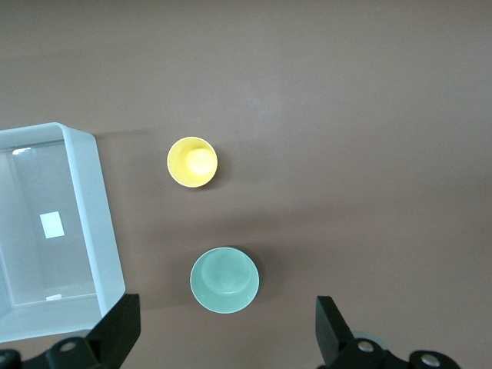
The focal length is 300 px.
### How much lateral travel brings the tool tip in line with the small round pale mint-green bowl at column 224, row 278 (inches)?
left: 1.4 inches

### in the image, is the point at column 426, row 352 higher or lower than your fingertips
lower

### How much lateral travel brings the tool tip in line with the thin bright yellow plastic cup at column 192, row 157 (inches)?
left: 3.5 inches

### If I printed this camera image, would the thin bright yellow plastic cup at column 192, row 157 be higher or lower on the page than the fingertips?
higher

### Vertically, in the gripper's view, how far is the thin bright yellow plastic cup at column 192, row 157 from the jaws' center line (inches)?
up: 3.3 inches

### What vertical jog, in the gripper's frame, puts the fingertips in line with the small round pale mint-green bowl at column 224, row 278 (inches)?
down: 5.6 inches

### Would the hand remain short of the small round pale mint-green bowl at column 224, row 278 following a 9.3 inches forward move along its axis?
yes

